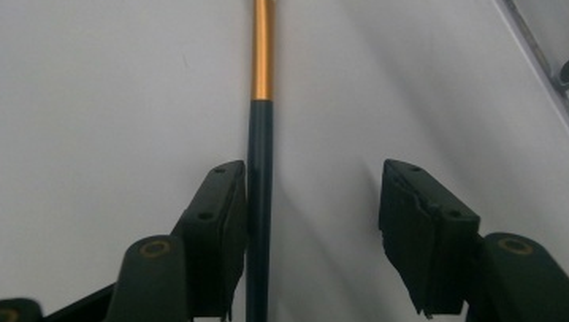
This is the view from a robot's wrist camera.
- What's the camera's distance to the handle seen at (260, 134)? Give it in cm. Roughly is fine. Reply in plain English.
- Somewhere near 11 cm.
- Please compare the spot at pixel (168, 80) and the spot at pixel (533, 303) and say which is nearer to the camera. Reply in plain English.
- The spot at pixel (533, 303), it seems.
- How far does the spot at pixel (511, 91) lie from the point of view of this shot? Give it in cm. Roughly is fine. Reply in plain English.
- I'd estimate 11 cm.
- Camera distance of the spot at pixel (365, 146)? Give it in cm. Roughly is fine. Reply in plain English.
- It's 11 cm away.
